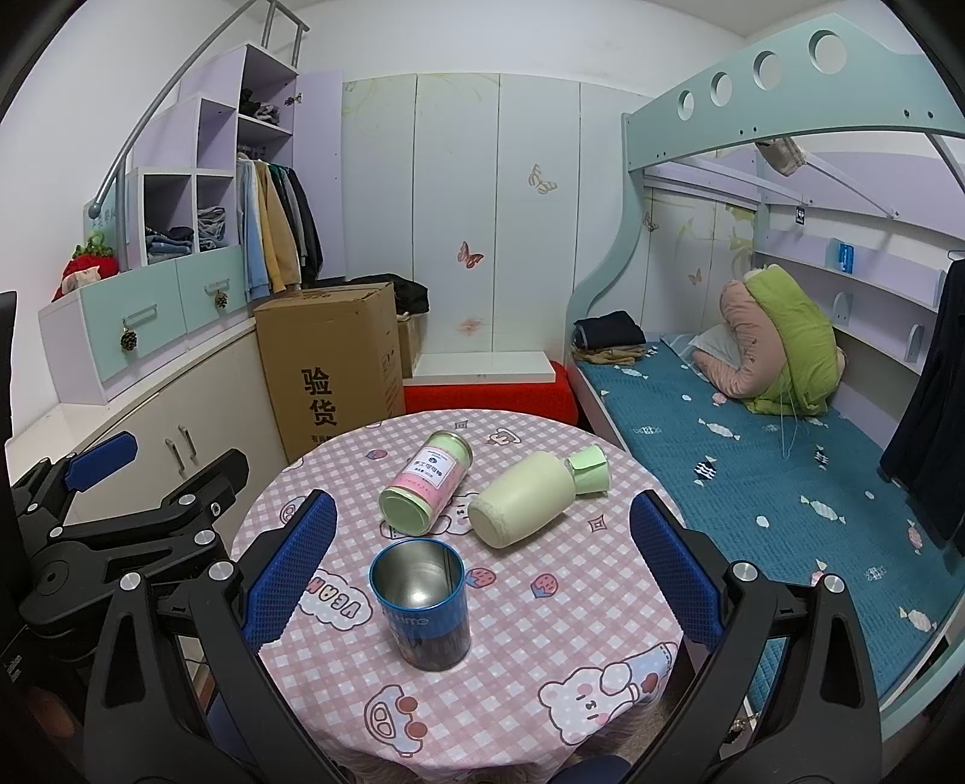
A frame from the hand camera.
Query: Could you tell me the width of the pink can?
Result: It's about 2.6 in across.
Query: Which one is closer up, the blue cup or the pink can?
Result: The blue cup, by the look of it.
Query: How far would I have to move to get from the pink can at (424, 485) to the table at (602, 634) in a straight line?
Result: About 9.8 in apart.
